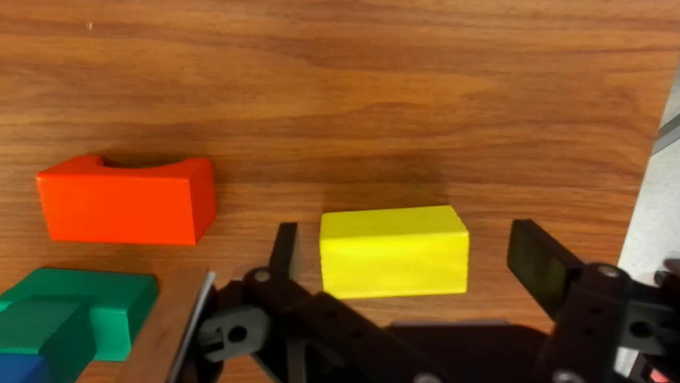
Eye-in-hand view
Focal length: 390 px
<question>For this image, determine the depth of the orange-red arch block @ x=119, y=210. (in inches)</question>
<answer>Roughly 6.1in from the viewpoint.</answer>
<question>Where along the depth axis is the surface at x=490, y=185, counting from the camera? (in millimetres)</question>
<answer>Its depth is about 178mm.</answer>
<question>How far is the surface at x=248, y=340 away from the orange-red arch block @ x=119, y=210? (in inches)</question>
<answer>About 3.2in.</answer>
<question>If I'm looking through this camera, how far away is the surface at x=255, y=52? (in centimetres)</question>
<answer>About 16.1cm from the camera.</answer>
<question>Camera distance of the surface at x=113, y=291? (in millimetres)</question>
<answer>Its depth is about 182mm.</answer>
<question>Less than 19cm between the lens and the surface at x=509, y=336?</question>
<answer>Yes.</answer>
